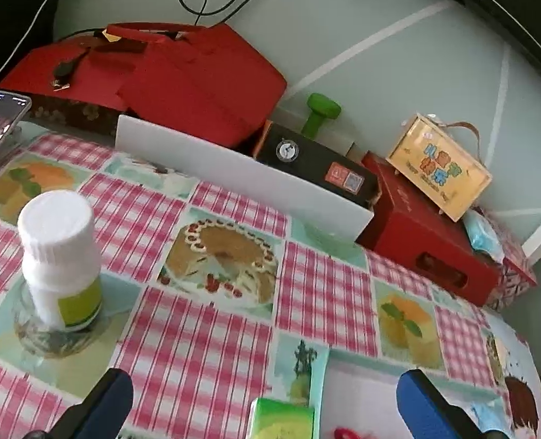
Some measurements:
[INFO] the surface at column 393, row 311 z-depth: 37 centimetres
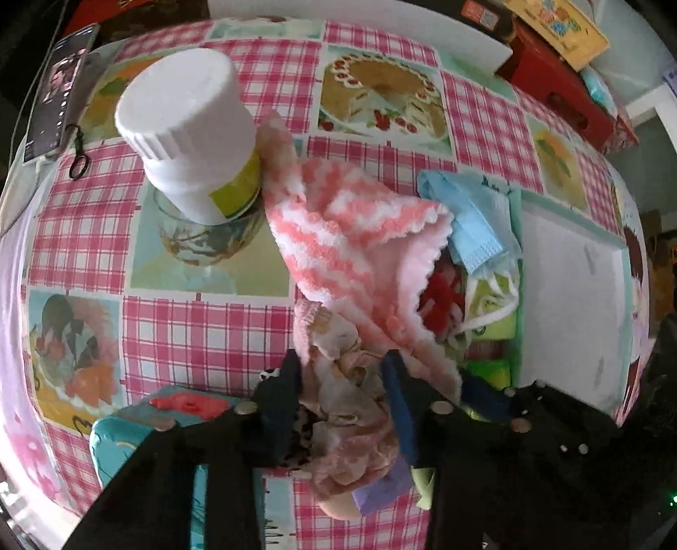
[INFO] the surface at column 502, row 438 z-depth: 6 centimetres
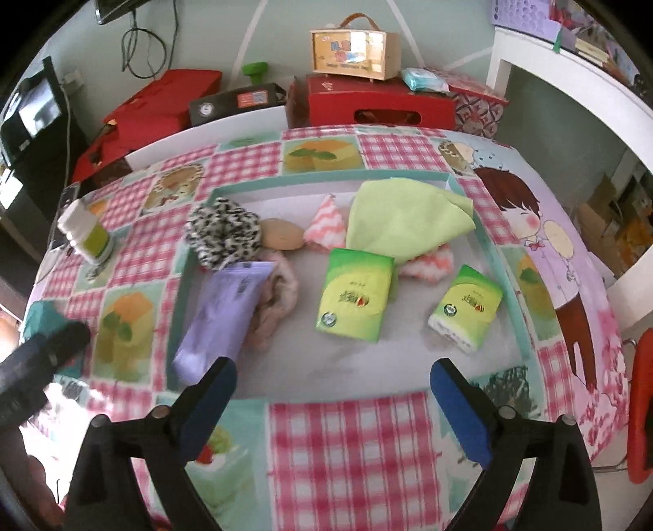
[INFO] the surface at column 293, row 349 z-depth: 19 centimetres
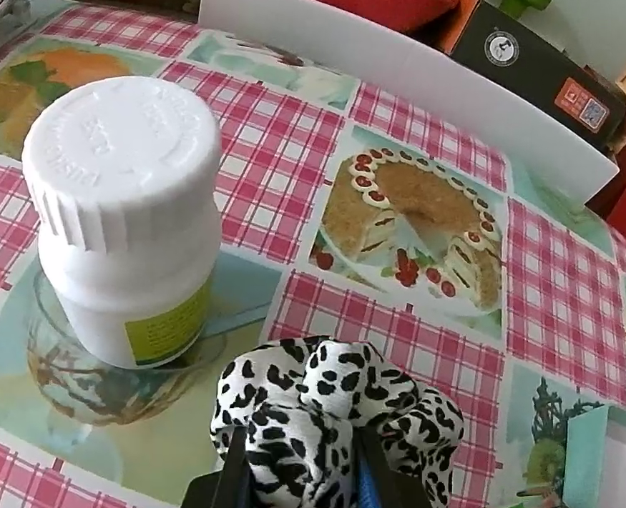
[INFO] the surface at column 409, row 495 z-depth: 8 centimetres
